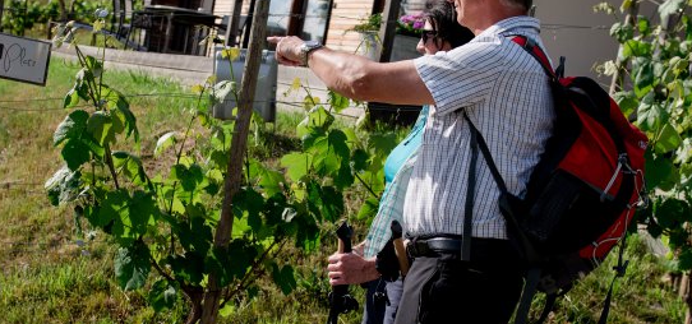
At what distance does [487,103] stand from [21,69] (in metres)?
1.91

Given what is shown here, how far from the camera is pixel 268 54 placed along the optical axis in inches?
287

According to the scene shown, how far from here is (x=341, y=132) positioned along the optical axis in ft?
11.7

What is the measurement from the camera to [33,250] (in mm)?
5671

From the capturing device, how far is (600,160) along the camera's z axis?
2.30 m

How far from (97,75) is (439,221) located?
1.73 m

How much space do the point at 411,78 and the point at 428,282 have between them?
532 millimetres

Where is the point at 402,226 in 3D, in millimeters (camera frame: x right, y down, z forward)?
(169, 194, 2668)

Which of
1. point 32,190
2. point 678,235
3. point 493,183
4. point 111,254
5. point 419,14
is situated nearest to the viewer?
point 493,183

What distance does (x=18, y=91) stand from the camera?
10719 millimetres

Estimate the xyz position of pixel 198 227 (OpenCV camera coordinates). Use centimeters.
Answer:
(-59, 26, 349)

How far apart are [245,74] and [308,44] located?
92 cm

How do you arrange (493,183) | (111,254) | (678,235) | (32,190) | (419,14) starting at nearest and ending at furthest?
1. (493,183)
2. (419,14)
3. (678,235)
4. (111,254)
5. (32,190)

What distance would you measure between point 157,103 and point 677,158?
4.90m

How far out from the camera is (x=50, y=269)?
17.6 feet

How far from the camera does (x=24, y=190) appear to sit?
22.2 feet

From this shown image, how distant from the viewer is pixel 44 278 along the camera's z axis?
5.25 meters

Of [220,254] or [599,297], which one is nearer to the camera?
[220,254]

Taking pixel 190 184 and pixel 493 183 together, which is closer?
pixel 493 183

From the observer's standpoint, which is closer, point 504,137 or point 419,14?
point 504,137

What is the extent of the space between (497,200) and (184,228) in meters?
1.56

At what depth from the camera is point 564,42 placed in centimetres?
1125

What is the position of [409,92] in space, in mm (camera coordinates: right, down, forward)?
(160, -178, 2274)
